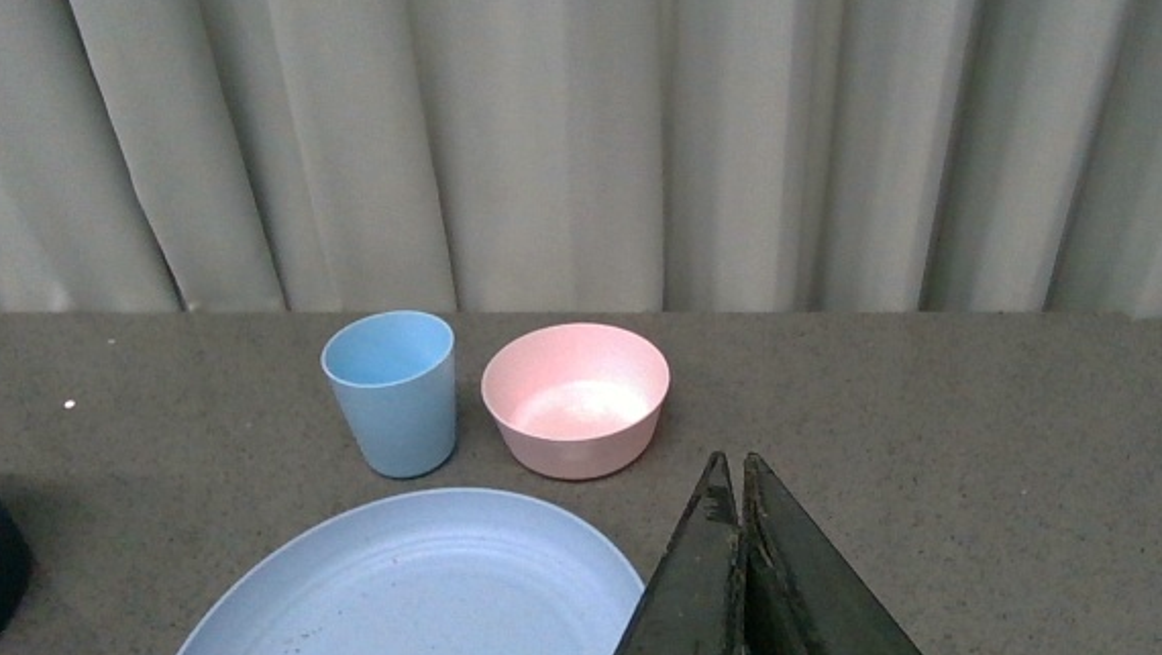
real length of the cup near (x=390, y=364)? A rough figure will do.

approximately 10 centimeters

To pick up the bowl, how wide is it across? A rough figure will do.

approximately 12 centimeters

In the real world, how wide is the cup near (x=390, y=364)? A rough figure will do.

approximately 7 centimeters

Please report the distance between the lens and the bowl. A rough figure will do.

approximately 58 centimeters

